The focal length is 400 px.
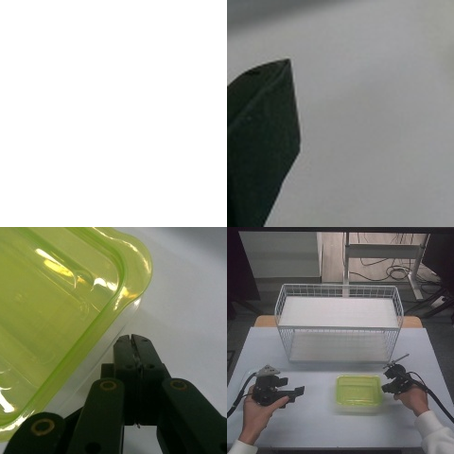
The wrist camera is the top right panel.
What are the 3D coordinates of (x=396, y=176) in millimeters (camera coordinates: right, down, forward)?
(30, 33, 210)

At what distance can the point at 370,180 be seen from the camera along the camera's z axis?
8.15 inches

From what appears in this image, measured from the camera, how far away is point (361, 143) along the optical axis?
8.47 inches

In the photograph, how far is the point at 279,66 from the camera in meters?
0.10

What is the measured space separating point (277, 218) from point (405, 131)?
0.267 feet

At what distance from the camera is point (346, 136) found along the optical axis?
0.22m

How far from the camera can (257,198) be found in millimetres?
87

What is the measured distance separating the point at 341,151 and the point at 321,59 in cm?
5.7

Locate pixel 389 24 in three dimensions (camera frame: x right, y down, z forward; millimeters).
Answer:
(32, -58, 255)

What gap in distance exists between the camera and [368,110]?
225mm

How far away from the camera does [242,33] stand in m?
0.23

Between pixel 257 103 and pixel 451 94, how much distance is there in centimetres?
17.3

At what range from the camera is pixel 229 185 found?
0.255 feet

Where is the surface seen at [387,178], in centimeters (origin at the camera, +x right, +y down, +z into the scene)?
(2.5, 3.4, 20.9)

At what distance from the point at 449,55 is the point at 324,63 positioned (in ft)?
0.27

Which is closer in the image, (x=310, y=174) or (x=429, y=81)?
(x=310, y=174)

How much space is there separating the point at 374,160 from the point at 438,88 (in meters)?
0.06

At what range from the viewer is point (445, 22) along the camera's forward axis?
26.2cm

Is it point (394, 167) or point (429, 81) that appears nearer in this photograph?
point (394, 167)

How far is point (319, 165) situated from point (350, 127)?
2.7 cm
